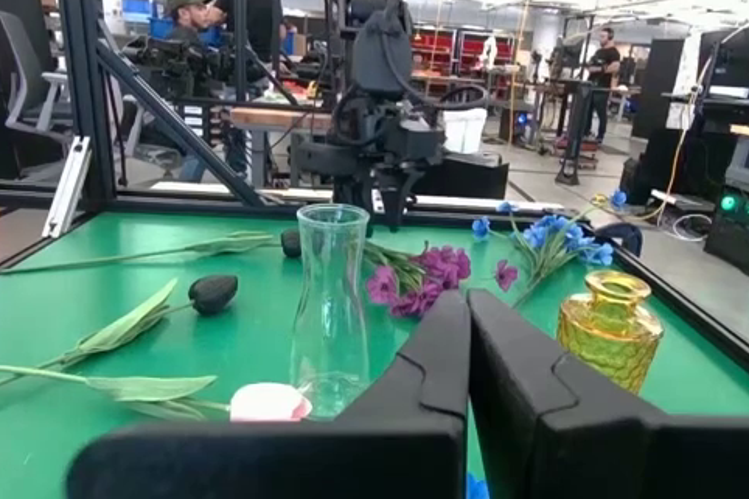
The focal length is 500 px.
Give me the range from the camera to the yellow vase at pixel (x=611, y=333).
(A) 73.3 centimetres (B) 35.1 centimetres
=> (B) 35.1 centimetres
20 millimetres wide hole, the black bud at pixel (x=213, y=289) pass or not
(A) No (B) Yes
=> (A) No
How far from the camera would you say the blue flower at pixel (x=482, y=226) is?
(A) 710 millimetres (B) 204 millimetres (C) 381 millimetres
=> (A) 710 millimetres
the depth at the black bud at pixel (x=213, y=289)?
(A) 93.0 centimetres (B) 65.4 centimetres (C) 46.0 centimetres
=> (C) 46.0 centimetres
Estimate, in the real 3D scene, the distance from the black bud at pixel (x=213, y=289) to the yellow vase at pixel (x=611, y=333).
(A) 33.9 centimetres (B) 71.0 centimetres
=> (A) 33.9 centimetres
